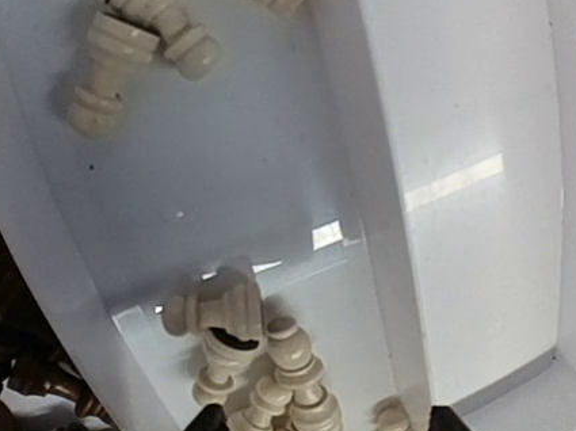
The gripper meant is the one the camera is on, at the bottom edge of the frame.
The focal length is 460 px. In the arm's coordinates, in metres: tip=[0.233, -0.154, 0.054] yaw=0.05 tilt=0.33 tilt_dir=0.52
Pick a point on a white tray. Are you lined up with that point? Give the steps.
White tray: at (454, 114)
Going straight down, the gripper lands at: (293, 345)
Error right in the image ≈ 0.051 m
Error up in the image ≈ 0.063 m
Image right, in the arm's axes = (cos(yaw), sin(yaw)) = (cos(0.05), sin(0.05)) = (0.999, 0.050)
Image up, in the arm's axes = (-sin(yaw), cos(yaw)) = (-0.050, 0.999)
Move = error right × image right + error up × image up = 0.051 × (0.999, 0.050) + 0.063 × (-0.050, 0.999) = (0.048, 0.065) m
Goal = tip + move = (0.233, -0.154) + (0.048, 0.065) = (0.281, -0.089) m
Length of the move = √(0.048² + 0.065²) = 0.081 m
Lined up (within 0.02 m)? 0.081 ≥ 0.02, so no
